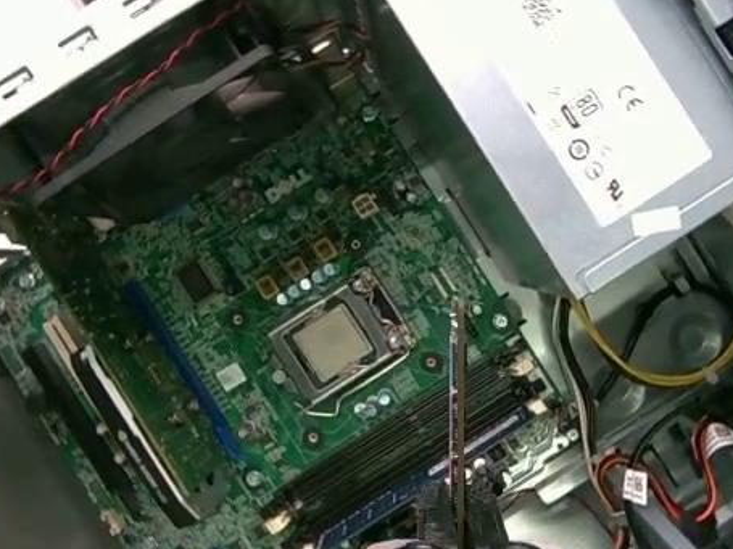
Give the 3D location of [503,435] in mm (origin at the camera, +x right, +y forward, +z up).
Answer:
(70, 324, -82)

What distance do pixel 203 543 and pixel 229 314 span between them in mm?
123

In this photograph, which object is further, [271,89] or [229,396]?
[229,396]

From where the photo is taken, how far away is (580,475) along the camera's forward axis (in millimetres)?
343

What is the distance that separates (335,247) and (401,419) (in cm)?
9.7

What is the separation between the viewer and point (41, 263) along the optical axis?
0.927 ft

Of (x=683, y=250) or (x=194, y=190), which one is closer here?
(x=194, y=190)

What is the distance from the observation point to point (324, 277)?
344 mm

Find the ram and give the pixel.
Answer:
(455, 404)

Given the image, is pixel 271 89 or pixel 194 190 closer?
pixel 271 89

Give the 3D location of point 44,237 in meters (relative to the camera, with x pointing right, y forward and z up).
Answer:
(-0.144, 0.296, 0.017)

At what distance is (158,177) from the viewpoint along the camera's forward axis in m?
0.266

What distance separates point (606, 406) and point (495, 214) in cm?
15.1

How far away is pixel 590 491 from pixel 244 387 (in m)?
0.200

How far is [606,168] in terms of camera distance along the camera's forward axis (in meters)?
0.196

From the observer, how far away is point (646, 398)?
0.343 meters

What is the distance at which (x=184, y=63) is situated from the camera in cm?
20.4

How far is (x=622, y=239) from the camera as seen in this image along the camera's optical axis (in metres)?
0.196
